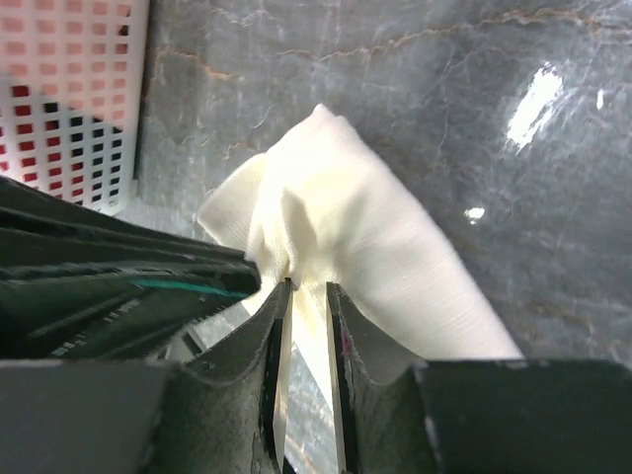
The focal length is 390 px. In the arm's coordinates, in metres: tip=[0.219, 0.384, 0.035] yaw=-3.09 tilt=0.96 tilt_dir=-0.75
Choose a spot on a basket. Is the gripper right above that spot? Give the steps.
Basket: at (71, 53)
Where the gripper would land: (309, 291)
Error right in the image ≈ -0.145 m
Error up in the image ≈ 0.104 m
Image right, in the arm's axes = (cos(yaw), sin(yaw)) = (cos(-3.09), sin(-3.09)) = (-0.999, -0.052)
Image up, in the arm's axes = (-sin(yaw), cos(yaw)) = (0.052, -0.999)
Move = error right × image right + error up × image up = -0.145 × (-0.999, -0.052) + 0.104 × (0.052, -0.999) = (0.150, -0.096) m
Target = tip + move = (0.219, 0.384) + (0.150, -0.096) = (0.369, 0.288) m
Distance to move = √(0.150² + (-0.096)²) = 0.178 m
Lined up (within 0.02 m)? 0.178 ≥ 0.02, so no
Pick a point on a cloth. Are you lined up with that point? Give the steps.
Cloth: at (314, 207)
Where the gripper would land: (309, 291)
Error right in the image ≈ 0.006 m
Error up in the image ≈ 0.034 m
Image right, in the arm's axes = (cos(yaw), sin(yaw)) = (cos(-3.09), sin(-3.09)) = (-0.999, -0.052)
Image up, in the arm's axes = (-sin(yaw), cos(yaw)) = (0.052, -0.999)
Move = error right × image right + error up × image up = 0.006 × (-0.999, -0.052) + 0.034 × (0.052, -0.999) = (-0.004, -0.034) m
Target = tip + move = (0.219, 0.384) + (-0.004, -0.034) = (0.215, 0.350) m
Distance to move = √((-0.004)² + (-0.034)²) = 0.034 m
Lined up (within 0.02 m)? 0.034 ≥ 0.02, so no
